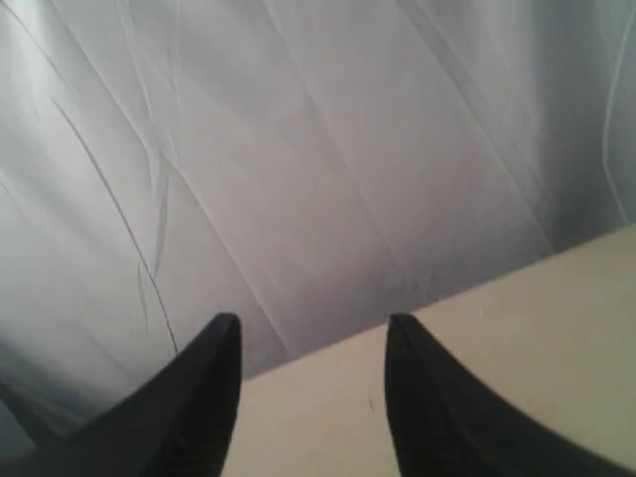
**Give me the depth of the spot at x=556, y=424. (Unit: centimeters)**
40.2 centimeters

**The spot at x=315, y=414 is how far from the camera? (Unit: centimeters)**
57.9 centimeters

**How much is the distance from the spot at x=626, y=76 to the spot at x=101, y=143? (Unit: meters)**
0.798 meters

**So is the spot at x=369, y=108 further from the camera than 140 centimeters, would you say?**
no

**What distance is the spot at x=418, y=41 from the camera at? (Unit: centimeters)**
70.9 centimeters

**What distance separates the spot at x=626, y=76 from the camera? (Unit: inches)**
28.3 inches

